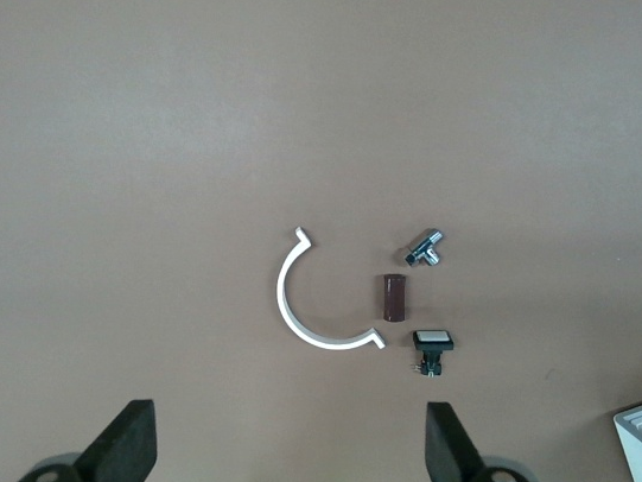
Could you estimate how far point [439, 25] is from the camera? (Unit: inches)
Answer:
23.0 inches.
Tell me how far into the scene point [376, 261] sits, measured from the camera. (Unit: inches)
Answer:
24.9 inches.
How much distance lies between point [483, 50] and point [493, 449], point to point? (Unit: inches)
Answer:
22.0 inches.
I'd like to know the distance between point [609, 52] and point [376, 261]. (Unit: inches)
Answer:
15.5 inches.
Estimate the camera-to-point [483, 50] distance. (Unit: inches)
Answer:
23.1 inches.
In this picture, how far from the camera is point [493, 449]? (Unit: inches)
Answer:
26.4 inches.
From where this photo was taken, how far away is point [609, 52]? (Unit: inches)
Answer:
23.0 inches.
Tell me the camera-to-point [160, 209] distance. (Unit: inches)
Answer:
24.8 inches.
